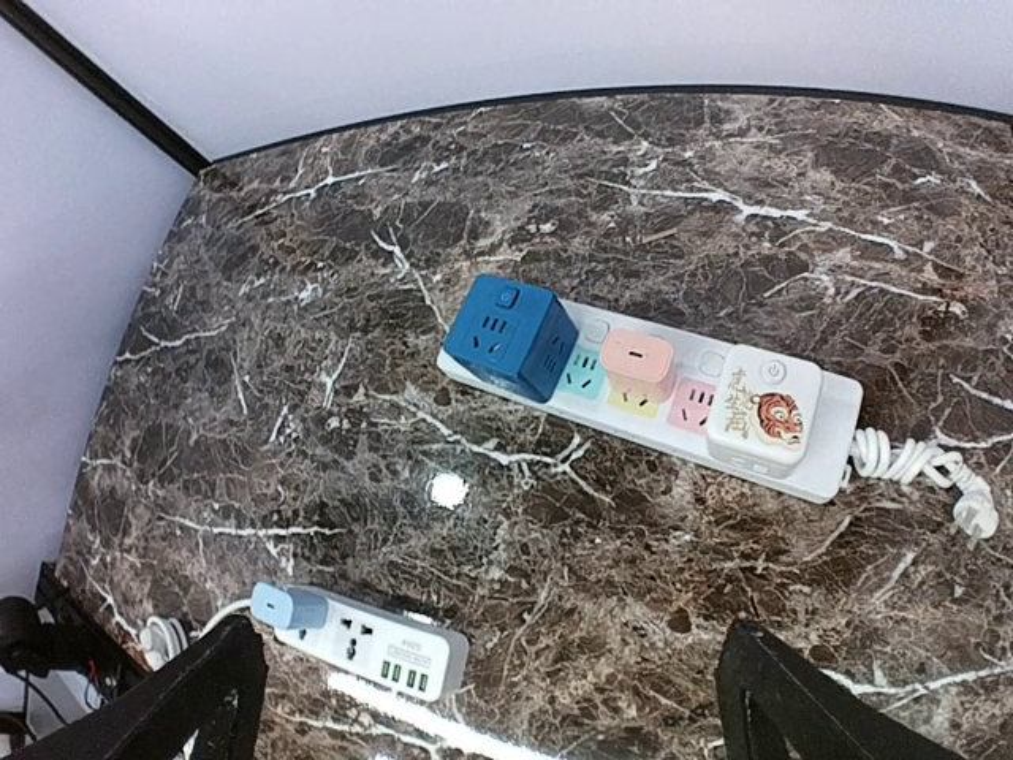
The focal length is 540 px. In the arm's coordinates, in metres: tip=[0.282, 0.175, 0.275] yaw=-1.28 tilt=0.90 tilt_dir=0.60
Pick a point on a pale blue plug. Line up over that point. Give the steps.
Pale blue plug: at (282, 608)
Going straight down, the gripper lands at: (644, 606)
Gap right in the picture ≈ -0.238 m
Gap up in the picture ≈ -0.005 m
Picture right, in the arm's axes = (cos(yaw), sin(yaw)) = (cos(-1.28), sin(-1.28)) = (0.287, -0.958)
Picture up, in the arm's axes = (-sin(yaw), cos(yaw)) = (0.958, 0.287)
Move = gap right × picture right + gap up × picture up = -0.238 × (0.287, -0.958) + (-0.005) × (0.958, 0.287) = (-0.073, 0.227) m
Goal = tip + move = (0.282, 0.175) + (-0.073, 0.227) = (0.209, 0.402) m
Distance to move = √((-0.073)² + 0.227²) = 0.238 m
Already lined up (within 0.02 m)? 0.238 ≥ 0.02, so no
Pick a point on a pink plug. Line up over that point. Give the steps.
Pink plug: at (638, 363)
Going straight down, the gripper lands at: (644, 606)
Gap right in the picture ≈ 0.016 m
Gap up in the picture ≈ 0.139 m
Picture right, in the arm's axes = (cos(yaw), sin(yaw)) = (cos(-1.28), sin(-1.28)) = (0.287, -0.958)
Picture up, in the arm's axes = (-sin(yaw), cos(yaw)) = (0.958, 0.287)
Move = gap right × picture right + gap up × picture up = 0.016 × (0.287, -0.958) + 0.139 × (0.958, 0.287) = (0.138, 0.025) m
Goal = tip + move = (0.282, 0.175) + (0.138, 0.025) = (0.420, 0.200) m
Distance to move = √(0.138² + 0.025²) = 0.140 m
Already lined up (within 0.02 m)? 0.140 ≥ 0.02, so no
